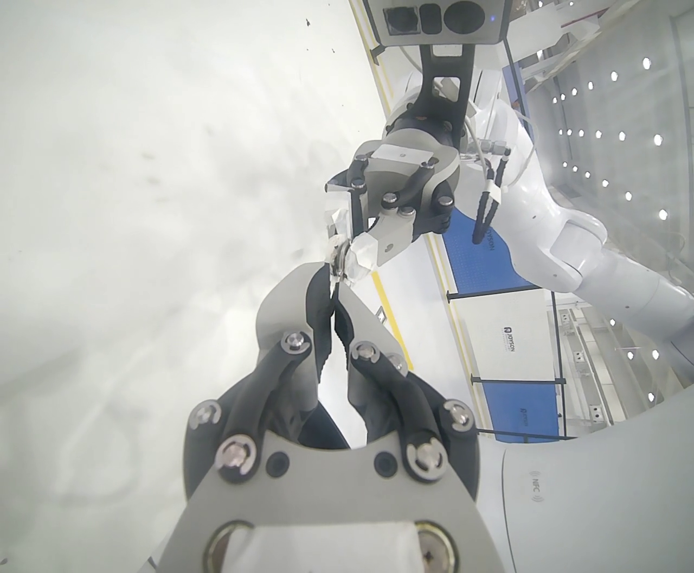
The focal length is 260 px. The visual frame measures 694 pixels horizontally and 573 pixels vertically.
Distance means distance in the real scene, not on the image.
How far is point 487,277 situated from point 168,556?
3.555 m

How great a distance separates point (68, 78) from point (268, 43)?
9.66 inches

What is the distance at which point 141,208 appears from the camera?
168 mm

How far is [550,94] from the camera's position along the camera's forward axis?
4.446m

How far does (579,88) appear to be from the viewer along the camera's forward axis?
418.0 centimetres

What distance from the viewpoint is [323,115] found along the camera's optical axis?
0.385m

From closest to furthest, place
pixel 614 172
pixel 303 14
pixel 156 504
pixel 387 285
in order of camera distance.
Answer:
pixel 156 504, pixel 303 14, pixel 387 285, pixel 614 172

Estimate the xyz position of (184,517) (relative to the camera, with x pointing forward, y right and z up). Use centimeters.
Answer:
(5.0, -3.2, -4.8)

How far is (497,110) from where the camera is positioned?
22.0cm

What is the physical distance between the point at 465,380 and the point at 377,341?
4028mm

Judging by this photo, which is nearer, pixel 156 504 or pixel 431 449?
pixel 431 449

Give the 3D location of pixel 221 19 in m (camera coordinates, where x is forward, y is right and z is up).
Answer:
(0.243, -0.118, 0.270)

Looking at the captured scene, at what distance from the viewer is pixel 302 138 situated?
33.2cm

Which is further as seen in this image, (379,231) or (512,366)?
(512,366)

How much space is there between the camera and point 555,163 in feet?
15.900

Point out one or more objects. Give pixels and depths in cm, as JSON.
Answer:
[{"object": "key", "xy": [339, 262], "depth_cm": 13.3}]

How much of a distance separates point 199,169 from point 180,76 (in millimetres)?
79

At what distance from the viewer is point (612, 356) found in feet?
13.592
